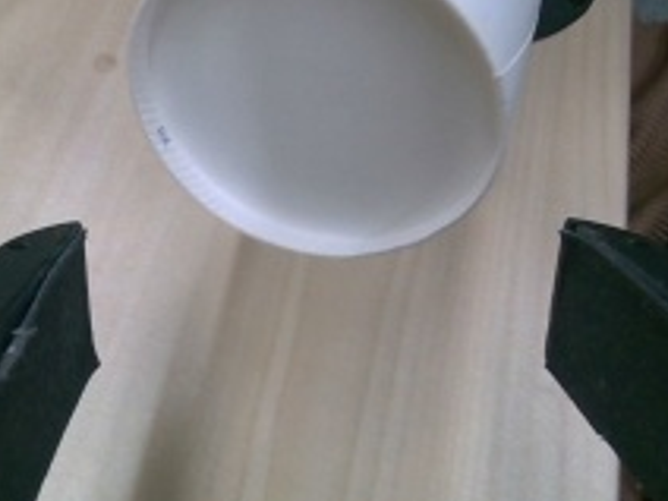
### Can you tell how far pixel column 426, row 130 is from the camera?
9.3 cm.

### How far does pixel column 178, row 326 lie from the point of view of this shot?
15.7 cm.

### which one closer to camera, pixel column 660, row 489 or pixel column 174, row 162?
Pixel column 660, row 489.

